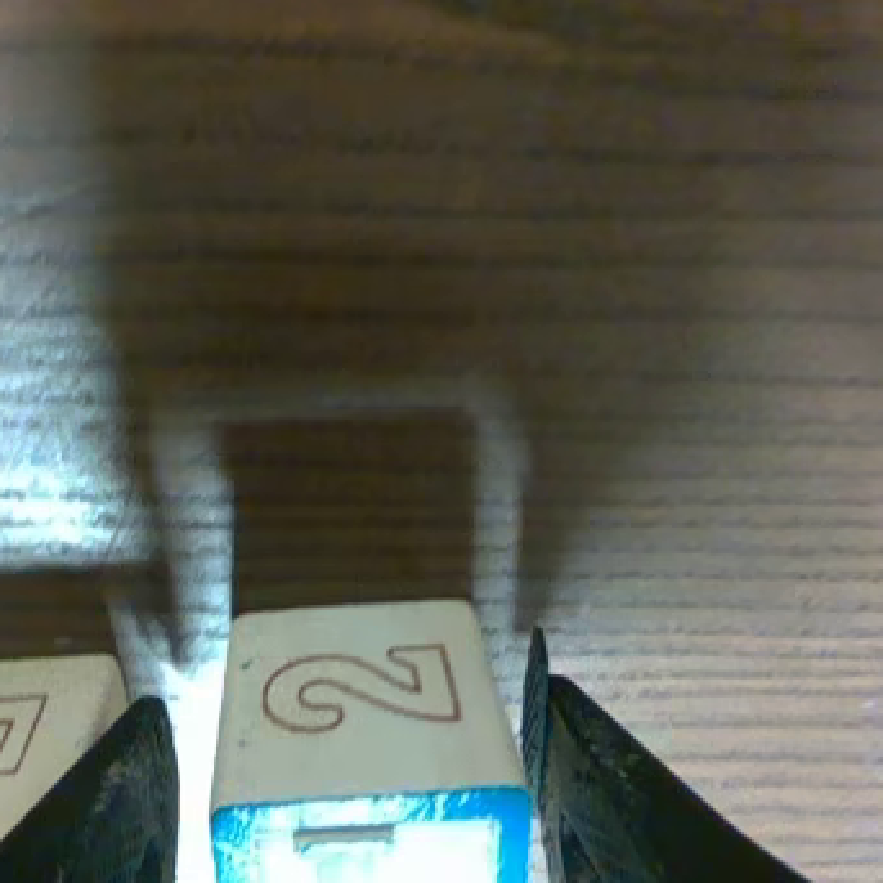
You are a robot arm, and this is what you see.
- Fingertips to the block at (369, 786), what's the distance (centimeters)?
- Roughly 1.7cm
